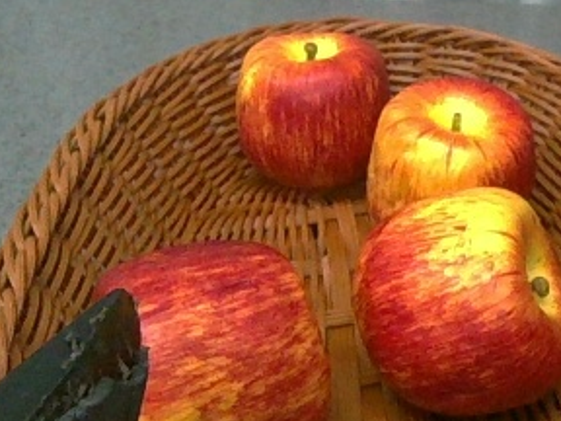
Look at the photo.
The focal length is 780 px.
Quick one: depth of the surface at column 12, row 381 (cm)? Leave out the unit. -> 8.4
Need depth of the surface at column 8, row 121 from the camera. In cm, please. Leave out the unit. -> 45.7
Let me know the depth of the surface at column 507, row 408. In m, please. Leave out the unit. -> 0.240
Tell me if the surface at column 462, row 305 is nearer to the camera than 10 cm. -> no
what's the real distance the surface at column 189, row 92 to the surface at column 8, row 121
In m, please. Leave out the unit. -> 0.146
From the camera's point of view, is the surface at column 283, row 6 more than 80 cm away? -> no
